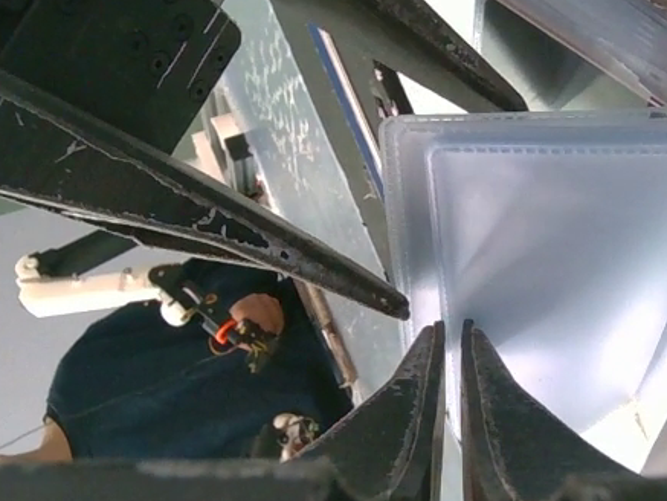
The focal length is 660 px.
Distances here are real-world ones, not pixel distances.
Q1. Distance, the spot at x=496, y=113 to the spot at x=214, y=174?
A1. 97.3 cm

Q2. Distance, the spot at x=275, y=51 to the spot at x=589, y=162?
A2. 38.5 cm

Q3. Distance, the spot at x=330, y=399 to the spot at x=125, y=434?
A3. 29.6 cm

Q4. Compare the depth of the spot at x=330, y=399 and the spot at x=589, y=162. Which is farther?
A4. the spot at x=330, y=399

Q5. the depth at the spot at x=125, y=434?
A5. 101.8 cm

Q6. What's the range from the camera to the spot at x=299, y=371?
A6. 105.3 cm

